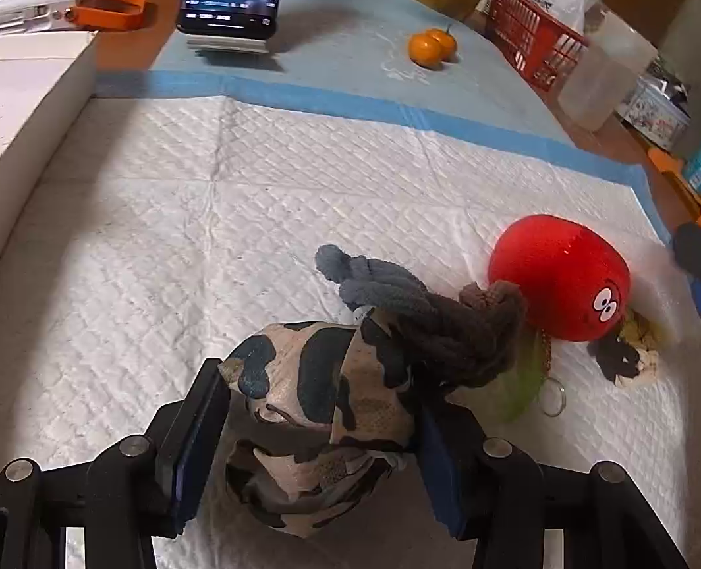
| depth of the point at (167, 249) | 15.1 cm. |
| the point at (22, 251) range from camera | 12.6 cm. |
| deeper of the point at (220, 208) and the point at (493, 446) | The point at (220, 208). |
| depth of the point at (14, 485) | 5.1 cm. |
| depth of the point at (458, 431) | 8.6 cm. |
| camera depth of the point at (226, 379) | 10.3 cm. |
